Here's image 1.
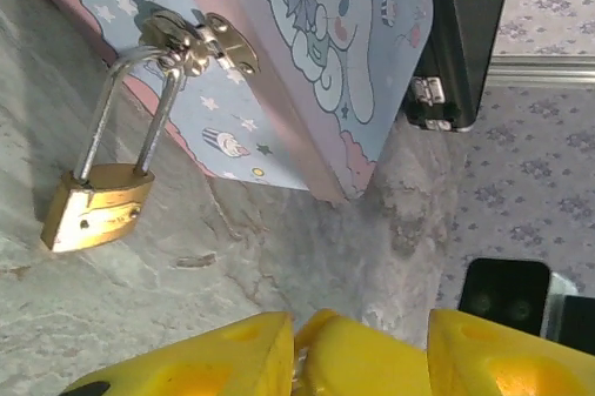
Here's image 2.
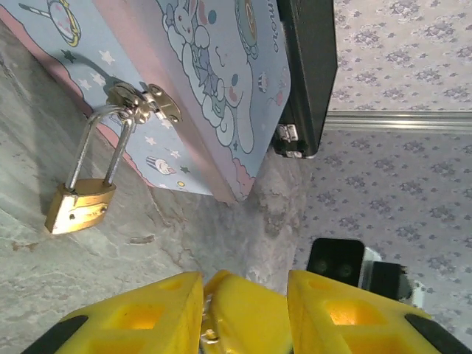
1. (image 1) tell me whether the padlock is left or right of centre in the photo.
Left.
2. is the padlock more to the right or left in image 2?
Left.
